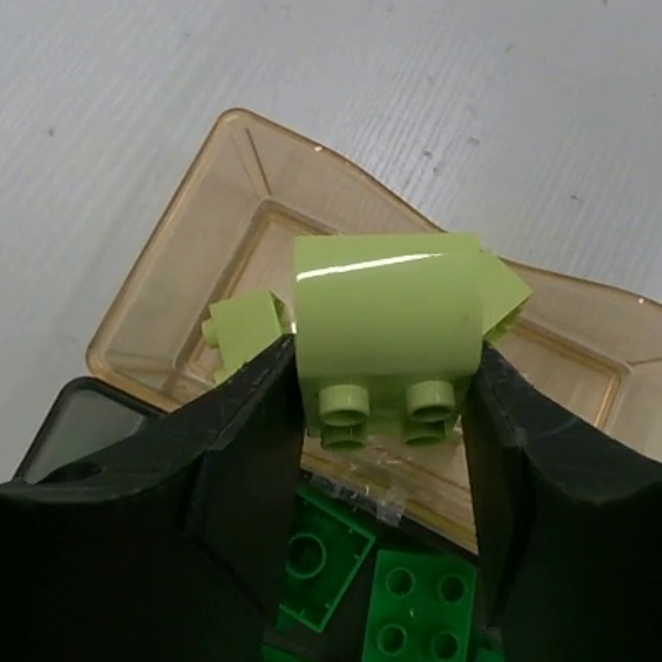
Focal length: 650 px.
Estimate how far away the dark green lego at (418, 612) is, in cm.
20.0
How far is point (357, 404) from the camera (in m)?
0.12
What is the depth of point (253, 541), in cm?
9.3
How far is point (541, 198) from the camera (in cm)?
24.9
